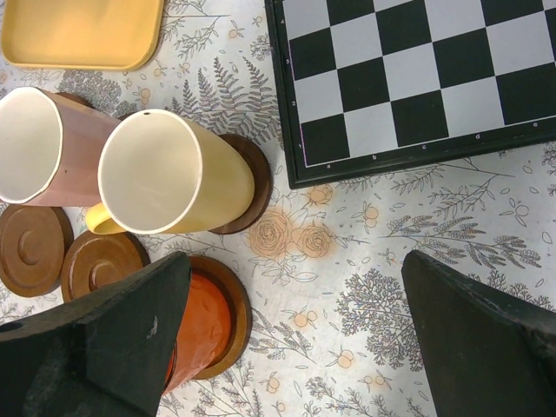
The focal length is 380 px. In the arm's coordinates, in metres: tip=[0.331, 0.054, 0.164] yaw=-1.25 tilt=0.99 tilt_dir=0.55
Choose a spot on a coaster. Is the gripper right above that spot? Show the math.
Coaster: at (106, 256)
Going straight down, the gripper lands at: (364, 249)
Error right in the picture ≈ -0.255 m
Error up in the picture ≈ -0.007 m
Picture right, in the arm's axes = (cos(yaw), sin(yaw)) = (cos(-1.25), sin(-1.25)) = (0.315, -0.949)
Picture up, in the arm's axes = (-sin(yaw), cos(yaw)) = (0.949, 0.315)
Move = error right * picture right + error up * picture up = -0.255 * (0.315, -0.949) + (-0.007) * (0.949, 0.315) = (-0.087, 0.240) m
Goal = tip + move = (0.331, 0.054) + (-0.087, 0.240) = (0.244, 0.294) m
Distance to move = sqrt((-0.087)^2 + 0.240^2) = 0.255 m
Lined up (within 0.02 m)? 0.255 >= 0.02, so no
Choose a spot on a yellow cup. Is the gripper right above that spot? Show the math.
Yellow cup: at (175, 178)
Going straight down, the gripper lands at: (364, 249)
Error right in the picture ≈ -0.128 m
Error up in the picture ≈ 0.054 m
Picture right, in the arm's axes = (cos(yaw), sin(yaw)) = (cos(-1.25), sin(-1.25)) = (0.315, -0.949)
Picture up, in the arm's axes = (-sin(yaw), cos(yaw)) = (0.949, 0.315)
Move = error right * picture right + error up * picture up = -0.128 * (0.315, -0.949) + 0.054 * (0.949, 0.315) = (0.011, 0.138) m
Goal = tip + move = (0.331, 0.054) + (0.011, 0.138) = (0.342, 0.192) m
Distance to move = sqrt(0.011^2 + 0.138^2) = 0.138 m
Lined up (within 0.02 m)? 0.138 >= 0.02, so no
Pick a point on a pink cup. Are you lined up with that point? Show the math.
Pink cup: at (44, 134)
Going straight down, the gripper lands at: (364, 249)
Error right in the picture ≈ -0.225 m
Error up in the picture ≈ 0.090 m
Picture right, in the arm's axes = (cos(yaw), sin(yaw)) = (cos(-1.25), sin(-1.25)) = (0.315, -0.949)
Picture up, in the arm's axes = (-sin(yaw), cos(yaw)) = (0.949, 0.315)
Move = error right * picture right + error up * picture up = -0.225 * (0.315, -0.949) + 0.090 * (0.949, 0.315) = (0.015, 0.242) m
Goal = tip + move = (0.331, 0.054) + (0.015, 0.242) = (0.346, 0.296) m
Distance to move = sqrt(0.015^2 + 0.242^2) = 0.242 m
Lined up (within 0.02 m)? 0.242 >= 0.02, so no
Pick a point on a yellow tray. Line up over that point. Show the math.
Yellow tray: at (60, 34)
Going straight down, the gripper lands at: (364, 249)
Error right in the picture ≈ -0.332 m
Error up in the picture ≈ 0.239 m
Picture right, in the arm's axes = (cos(yaw), sin(yaw)) = (cos(-1.25), sin(-1.25)) = (0.315, -0.949)
Picture up, in the arm's axes = (-sin(yaw), cos(yaw)) = (0.949, 0.315)
Move = error right * picture right + error up * picture up = -0.332 * (0.315, -0.949) + 0.239 * (0.949, 0.315) = (0.122, 0.390) m
Goal = tip + move = (0.331, 0.054) + (0.122, 0.390) = (0.453, 0.444) m
Distance to move = sqrt(0.122^2 + 0.390^2) = 0.409 m
Lined up before moving (within 0.02 m)? 0.409 >= 0.02, so no
